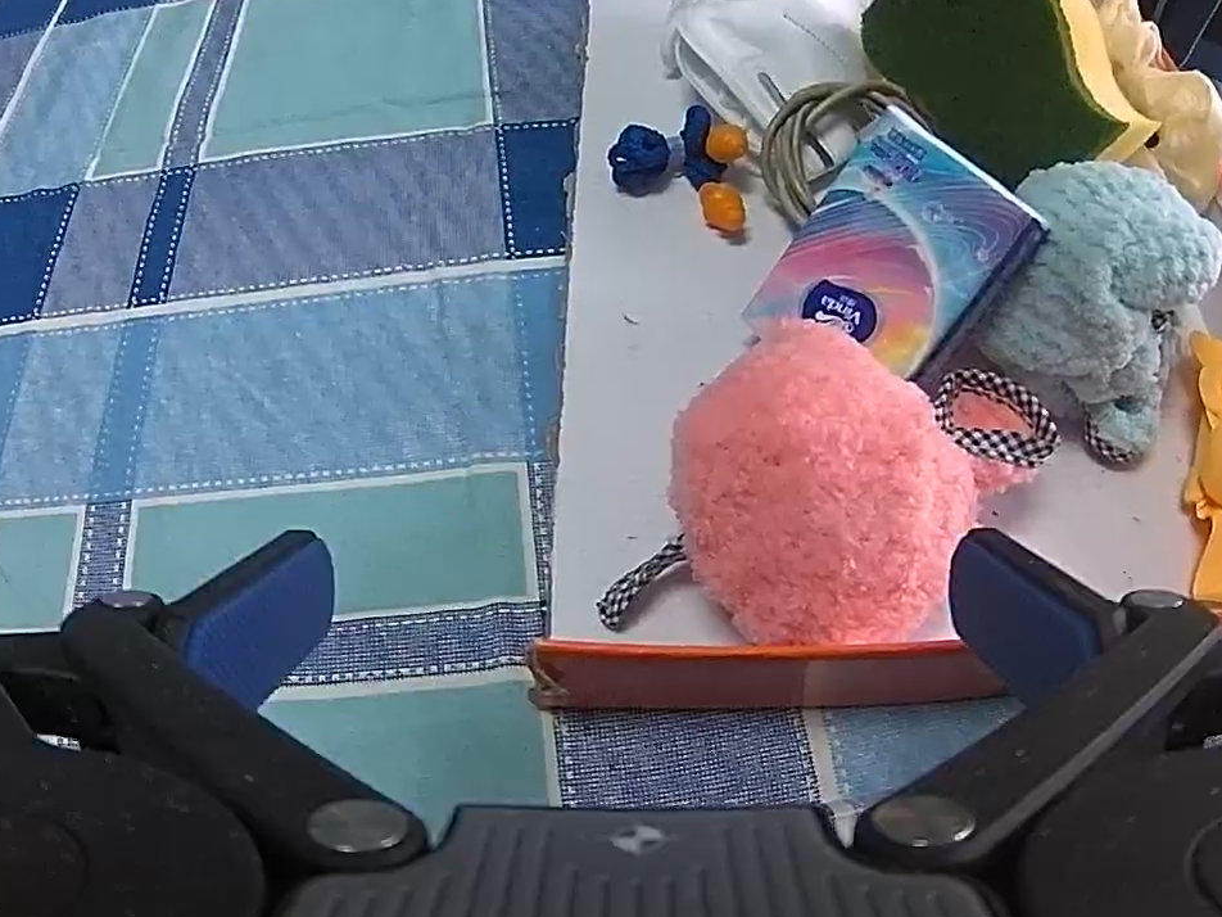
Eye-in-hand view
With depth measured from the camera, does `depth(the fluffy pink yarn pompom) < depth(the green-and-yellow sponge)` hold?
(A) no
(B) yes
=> B
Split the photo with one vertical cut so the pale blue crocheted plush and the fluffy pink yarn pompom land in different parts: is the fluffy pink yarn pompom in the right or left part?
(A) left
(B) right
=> A
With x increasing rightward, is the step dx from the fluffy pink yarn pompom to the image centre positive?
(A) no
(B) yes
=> A
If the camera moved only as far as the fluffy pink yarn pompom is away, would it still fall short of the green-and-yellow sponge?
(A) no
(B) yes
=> B
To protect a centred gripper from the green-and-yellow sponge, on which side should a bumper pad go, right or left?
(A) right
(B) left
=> A
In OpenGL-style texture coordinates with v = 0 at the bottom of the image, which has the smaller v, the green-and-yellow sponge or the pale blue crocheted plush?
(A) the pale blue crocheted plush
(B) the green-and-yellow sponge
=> A
